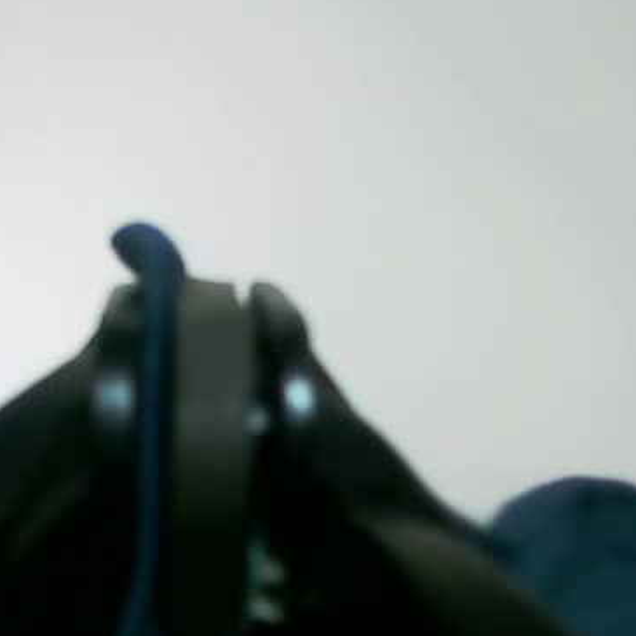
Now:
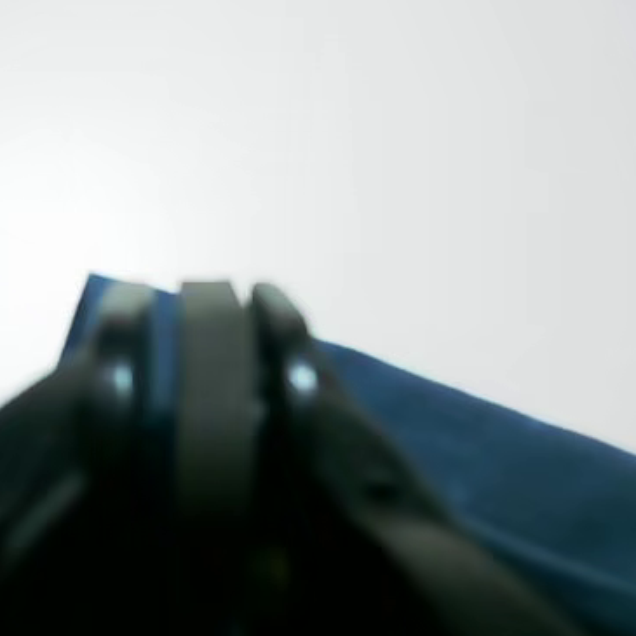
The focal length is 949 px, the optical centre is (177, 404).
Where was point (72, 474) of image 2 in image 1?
on the gripper
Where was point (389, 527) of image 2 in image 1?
on the gripper
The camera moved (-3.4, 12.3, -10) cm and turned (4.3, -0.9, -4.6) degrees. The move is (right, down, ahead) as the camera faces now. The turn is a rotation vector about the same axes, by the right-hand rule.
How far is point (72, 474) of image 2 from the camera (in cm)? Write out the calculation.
In image 1: it moves with the camera, so can't triangulate
Estimated depth ≈ 9.3 cm
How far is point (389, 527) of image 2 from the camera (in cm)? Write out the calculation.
In image 1: it moves with the camera, so can't triangulate
Estimated depth ≈ 8.5 cm
